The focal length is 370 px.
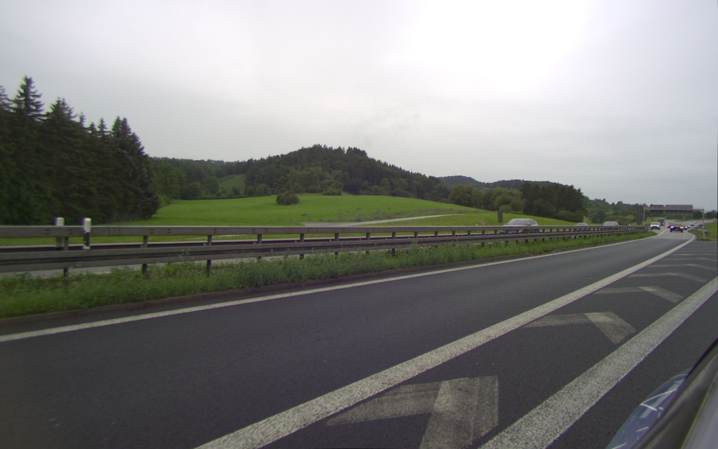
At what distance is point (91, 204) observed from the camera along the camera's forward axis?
5000 centimetres

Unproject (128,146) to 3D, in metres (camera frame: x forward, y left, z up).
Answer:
(60.39, 36.64, 11.55)

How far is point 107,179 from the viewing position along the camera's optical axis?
5456cm

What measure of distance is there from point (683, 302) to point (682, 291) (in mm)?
1603

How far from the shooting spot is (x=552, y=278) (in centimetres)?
996

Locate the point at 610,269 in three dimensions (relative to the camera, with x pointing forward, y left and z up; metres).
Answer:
(11.82, -8.16, -1.52)

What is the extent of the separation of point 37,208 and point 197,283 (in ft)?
146

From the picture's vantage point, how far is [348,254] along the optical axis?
36.2 ft

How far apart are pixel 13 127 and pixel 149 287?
156 feet

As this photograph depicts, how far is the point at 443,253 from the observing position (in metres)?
13.2

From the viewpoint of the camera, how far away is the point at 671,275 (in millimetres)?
10565

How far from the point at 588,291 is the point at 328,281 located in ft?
19.2

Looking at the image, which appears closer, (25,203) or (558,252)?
(558,252)

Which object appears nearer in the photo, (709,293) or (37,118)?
(709,293)

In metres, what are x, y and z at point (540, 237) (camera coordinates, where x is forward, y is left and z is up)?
(21.66, -10.89, -0.94)

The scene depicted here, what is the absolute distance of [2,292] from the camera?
5403 millimetres

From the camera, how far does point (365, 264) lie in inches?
408

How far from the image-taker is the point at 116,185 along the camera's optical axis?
56.6 metres

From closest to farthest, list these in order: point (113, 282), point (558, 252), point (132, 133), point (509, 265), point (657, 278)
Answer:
1. point (113, 282)
2. point (657, 278)
3. point (509, 265)
4. point (558, 252)
5. point (132, 133)

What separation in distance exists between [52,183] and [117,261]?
5024 cm

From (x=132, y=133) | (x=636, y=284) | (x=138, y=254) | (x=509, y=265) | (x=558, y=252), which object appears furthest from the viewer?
(x=132, y=133)

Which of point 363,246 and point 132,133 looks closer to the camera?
point 363,246

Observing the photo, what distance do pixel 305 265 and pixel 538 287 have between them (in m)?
5.46
